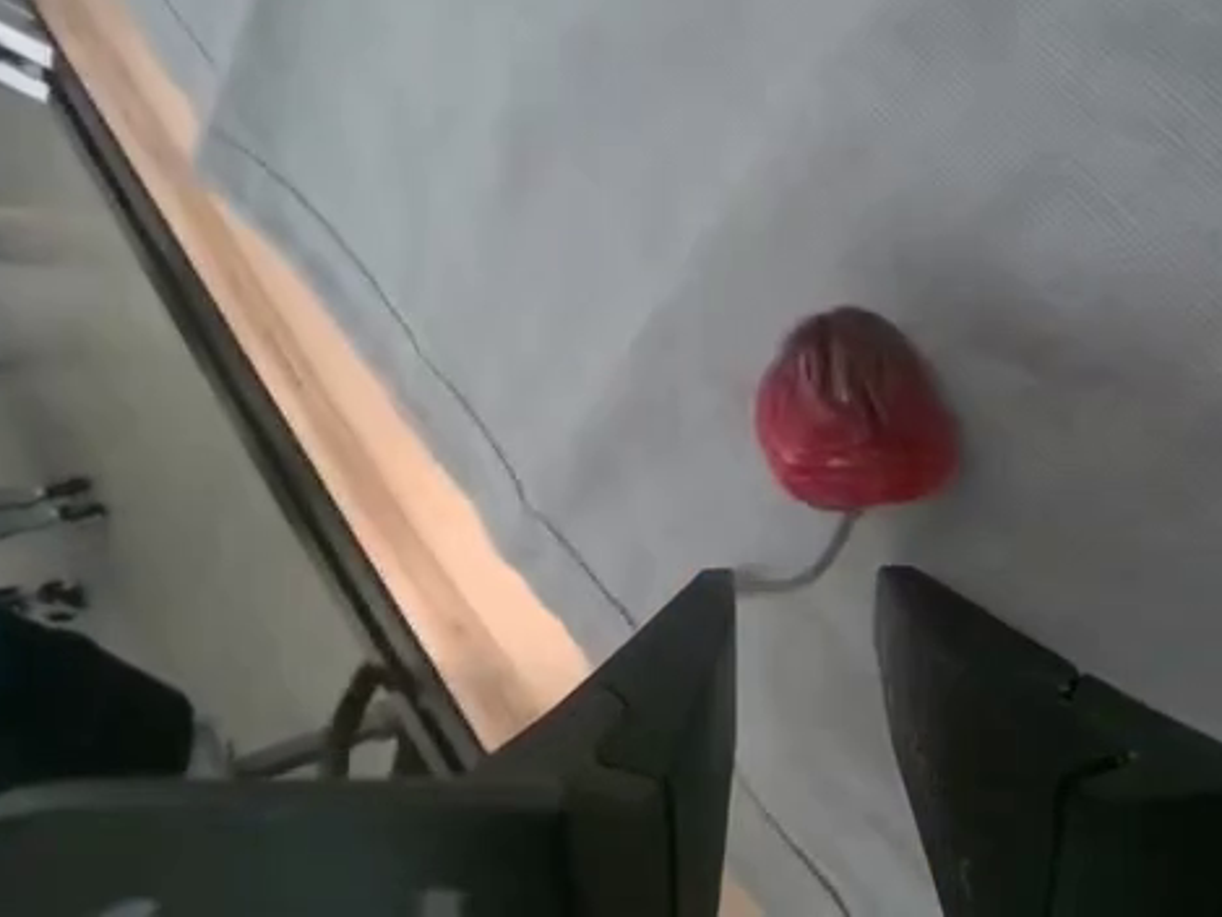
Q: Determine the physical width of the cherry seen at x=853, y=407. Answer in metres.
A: Roughly 0.022 m.
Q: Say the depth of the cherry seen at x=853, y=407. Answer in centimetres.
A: Roughly 9.4 cm.
